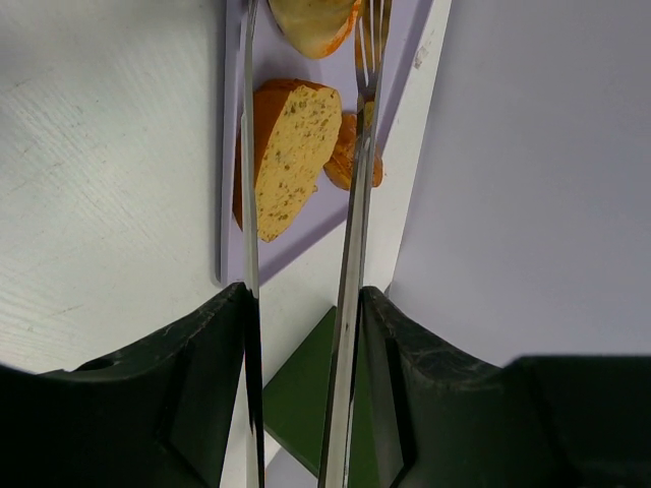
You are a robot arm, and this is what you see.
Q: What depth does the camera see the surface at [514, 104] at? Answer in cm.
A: Roughly 44.7 centimeters.
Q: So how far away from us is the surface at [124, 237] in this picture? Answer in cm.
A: Roughly 20.9 centimeters.
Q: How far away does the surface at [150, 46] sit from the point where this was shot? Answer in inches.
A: Roughly 6.4 inches.
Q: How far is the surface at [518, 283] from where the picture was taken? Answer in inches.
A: Roughly 28.1 inches.
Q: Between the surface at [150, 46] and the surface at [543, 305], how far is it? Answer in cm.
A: Roughly 75.7 centimeters.
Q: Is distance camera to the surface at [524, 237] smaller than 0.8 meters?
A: Yep.
